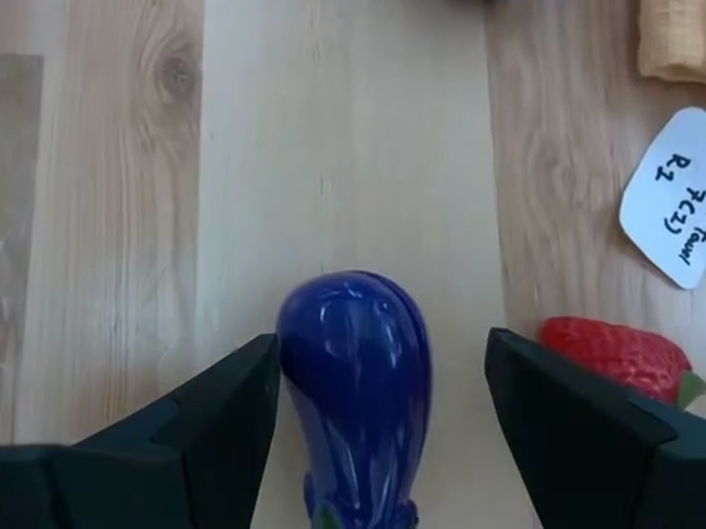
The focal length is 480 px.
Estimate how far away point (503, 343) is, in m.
0.10
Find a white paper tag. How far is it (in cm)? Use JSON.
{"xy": [703, 194], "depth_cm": 14.8}
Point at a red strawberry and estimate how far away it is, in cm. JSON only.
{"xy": [612, 360], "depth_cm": 11.5}
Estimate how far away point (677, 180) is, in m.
0.15
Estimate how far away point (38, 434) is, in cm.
12.0
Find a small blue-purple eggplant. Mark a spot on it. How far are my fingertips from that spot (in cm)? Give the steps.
Where the fingertips would meet: pixel (381, 352), depth ≈ 11.0 cm
Small blue-purple eggplant: pixel (355, 388), depth ≈ 10.4 cm
Ahead = object depth − fingertip depth = 10.4 − 11.0 = -0.6 cm
Right of the fingertips ≈ -0.6 cm
Down from the fingertips ≈ 0.7 cm
Distance = √(ahead² + right² + down²) = √((-0.6)² + (-0.6)² + 0.7²) = 1.1 cm
